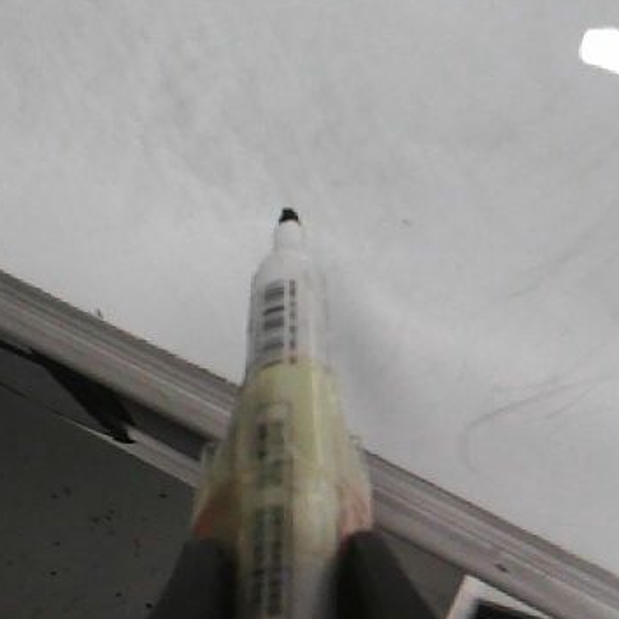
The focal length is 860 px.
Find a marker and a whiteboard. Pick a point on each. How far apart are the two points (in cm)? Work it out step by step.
Marker: at (284, 386), depth ≈ 13.2 cm
Whiteboard: at (58, 107), depth ≈ 24.6 cm
Difference across the image ≈ 10.0 cm
Depth difference = 24.6 − 13.2 = 11.4 cm
Distance = √(difference across the image² + depth difference²) = √(10.0² + 11.4²) = 15.2 cm
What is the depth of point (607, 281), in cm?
19.9
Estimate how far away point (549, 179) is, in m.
0.195
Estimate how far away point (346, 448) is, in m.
0.132
